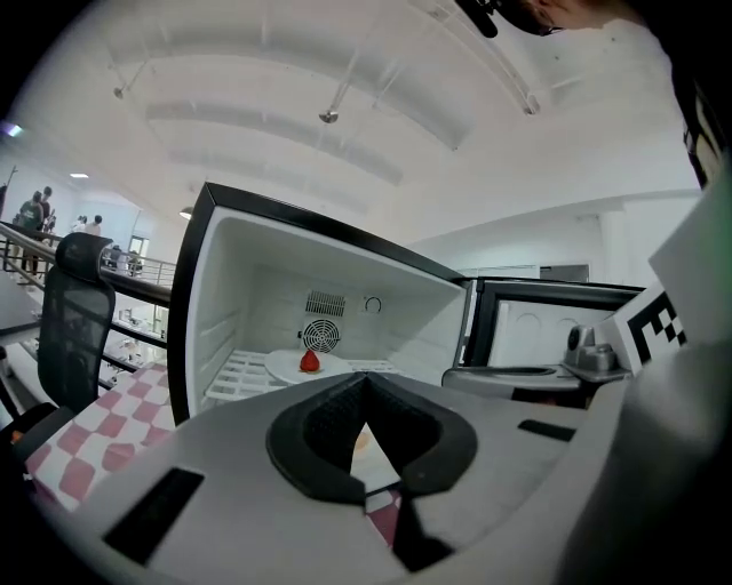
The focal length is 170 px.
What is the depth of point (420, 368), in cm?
32.9
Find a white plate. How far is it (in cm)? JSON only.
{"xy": [283, 362], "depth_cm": 27.5}
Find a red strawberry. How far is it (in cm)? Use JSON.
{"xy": [309, 365], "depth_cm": 26.8}
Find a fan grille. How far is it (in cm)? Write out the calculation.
Position in the image: (321, 336)
Edge pixels: (304, 331), (339, 339)
Size in the image = sqrt((339 - 304)^2 + (339 - 331)^2) = 36 px
True size ≈ 7.9 cm
Distance from the camera = focal length * true size / size in the image = 170 * 7.9 / 36 = 37.3 cm
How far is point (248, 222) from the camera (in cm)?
13.4
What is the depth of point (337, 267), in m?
0.261
